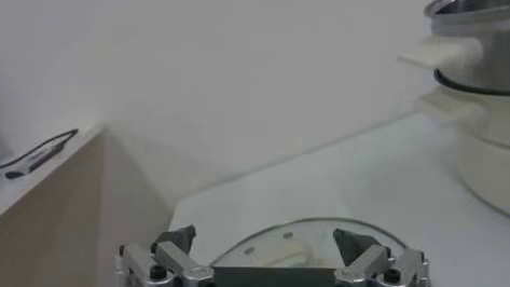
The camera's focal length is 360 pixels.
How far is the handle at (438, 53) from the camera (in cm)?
33.0
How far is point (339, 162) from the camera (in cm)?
62.1
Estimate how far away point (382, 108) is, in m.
0.677
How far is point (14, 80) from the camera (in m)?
0.658
